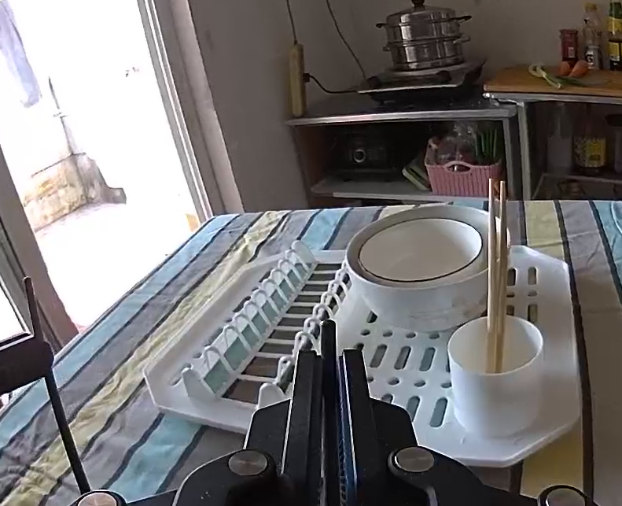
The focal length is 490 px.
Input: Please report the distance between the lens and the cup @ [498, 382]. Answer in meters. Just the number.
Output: 0.286
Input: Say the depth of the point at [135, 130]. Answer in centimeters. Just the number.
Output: 279.0
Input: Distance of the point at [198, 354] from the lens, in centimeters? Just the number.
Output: 48.2
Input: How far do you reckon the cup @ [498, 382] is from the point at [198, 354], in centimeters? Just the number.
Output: 30.6
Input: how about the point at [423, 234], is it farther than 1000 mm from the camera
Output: no
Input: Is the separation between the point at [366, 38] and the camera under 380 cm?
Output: yes
